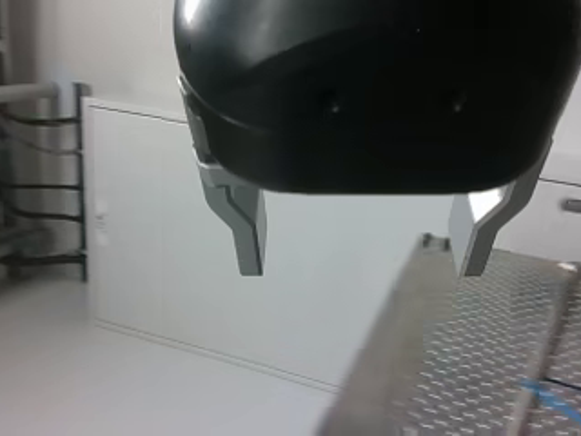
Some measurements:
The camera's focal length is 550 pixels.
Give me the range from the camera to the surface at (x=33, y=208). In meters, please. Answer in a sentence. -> In camera coordinates, the surface at (x=33, y=208) has a depth of 1.97m.
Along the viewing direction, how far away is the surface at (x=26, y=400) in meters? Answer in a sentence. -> Measured from the camera, the surface at (x=26, y=400) is 1.42m away.
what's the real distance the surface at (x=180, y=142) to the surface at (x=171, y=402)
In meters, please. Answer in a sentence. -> Taking depth into account, the surface at (x=180, y=142) and the surface at (x=171, y=402) are 0.68m apart.
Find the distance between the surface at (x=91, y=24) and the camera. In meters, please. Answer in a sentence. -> The camera sees the surface at (x=91, y=24) at a depth of 1.76m.
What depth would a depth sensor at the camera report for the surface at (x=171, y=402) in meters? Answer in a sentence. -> From the viewpoint of this photo, the surface at (x=171, y=402) is 1.45m away.
